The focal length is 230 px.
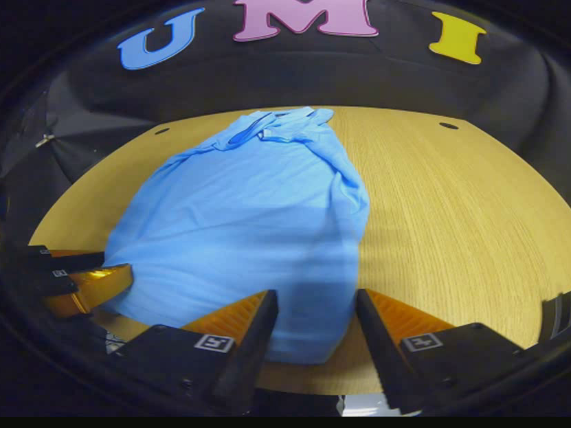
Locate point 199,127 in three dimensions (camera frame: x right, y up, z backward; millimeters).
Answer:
(-254, 274, -551)

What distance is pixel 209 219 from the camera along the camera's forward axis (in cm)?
23.3

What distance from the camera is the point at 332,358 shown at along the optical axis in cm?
11.4

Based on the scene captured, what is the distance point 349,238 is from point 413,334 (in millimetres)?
124

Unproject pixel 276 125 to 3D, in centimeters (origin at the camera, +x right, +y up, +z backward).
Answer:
(-2.4, 21.9, -44.6)

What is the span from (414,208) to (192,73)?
741 mm

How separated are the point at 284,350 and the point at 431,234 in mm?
178

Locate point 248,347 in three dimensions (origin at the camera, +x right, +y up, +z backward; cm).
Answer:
(-1.8, -6.3, -7.6)

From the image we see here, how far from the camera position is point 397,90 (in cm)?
50.0

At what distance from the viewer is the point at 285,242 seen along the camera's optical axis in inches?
7.75

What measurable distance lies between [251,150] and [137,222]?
229 mm

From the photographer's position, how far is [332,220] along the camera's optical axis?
212mm

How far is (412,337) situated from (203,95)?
0.806 metres

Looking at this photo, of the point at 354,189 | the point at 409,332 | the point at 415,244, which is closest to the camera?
the point at 409,332

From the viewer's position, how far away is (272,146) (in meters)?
0.368

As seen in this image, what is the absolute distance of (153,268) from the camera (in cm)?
18.3

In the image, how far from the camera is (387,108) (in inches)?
21.82

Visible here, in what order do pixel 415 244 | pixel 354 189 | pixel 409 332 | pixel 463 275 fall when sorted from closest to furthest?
pixel 409 332 < pixel 463 275 < pixel 415 244 < pixel 354 189

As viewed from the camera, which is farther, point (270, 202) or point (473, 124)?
point (473, 124)

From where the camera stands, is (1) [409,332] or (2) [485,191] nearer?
(1) [409,332]

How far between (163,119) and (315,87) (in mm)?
549

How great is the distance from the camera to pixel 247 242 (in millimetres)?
201
